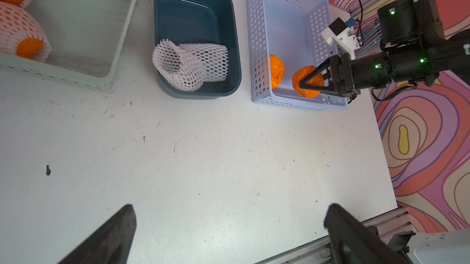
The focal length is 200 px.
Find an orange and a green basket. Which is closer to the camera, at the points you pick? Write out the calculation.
Orange: pixel (277, 66), depth ~ 46.3 cm
Green basket: pixel (82, 12), depth ~ 34.6 cm
Depths: 34.6 < 46.3
Answer: green basket
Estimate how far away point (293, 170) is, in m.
0.478
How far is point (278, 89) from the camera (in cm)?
51.6
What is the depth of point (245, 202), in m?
0.402
